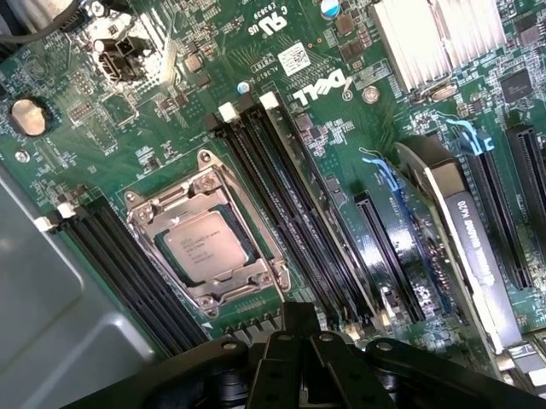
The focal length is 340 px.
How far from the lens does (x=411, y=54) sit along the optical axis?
149mm

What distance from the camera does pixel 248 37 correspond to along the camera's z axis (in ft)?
0.537

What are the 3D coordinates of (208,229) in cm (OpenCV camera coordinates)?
(-3.8, 1.3, 19.9)

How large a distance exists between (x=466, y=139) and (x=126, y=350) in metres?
0.253

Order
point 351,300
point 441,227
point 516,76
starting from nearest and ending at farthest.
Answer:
point 441,227 → point 516,76 → point 351,300

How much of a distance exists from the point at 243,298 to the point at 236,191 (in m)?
0.077

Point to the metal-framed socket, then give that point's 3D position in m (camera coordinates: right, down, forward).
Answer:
(206, 247), at (-0.040, 0.024, 0.204)

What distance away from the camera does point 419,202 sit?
12.6cm

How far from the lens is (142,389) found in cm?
7.8

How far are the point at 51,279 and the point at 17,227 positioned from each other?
3.7cm

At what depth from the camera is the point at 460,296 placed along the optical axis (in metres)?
0.134

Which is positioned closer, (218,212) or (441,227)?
(441,227)

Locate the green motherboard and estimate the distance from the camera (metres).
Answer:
(171,112), 0.183 metres

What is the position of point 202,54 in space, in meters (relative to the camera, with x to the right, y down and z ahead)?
(-0.035, -0.078, 0.169)

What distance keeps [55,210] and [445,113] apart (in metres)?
0.222

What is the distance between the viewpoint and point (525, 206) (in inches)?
7.10

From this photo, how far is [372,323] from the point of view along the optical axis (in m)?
0.201

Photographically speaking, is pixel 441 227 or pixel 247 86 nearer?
pixel 441 227

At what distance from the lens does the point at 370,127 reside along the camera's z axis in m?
0.174
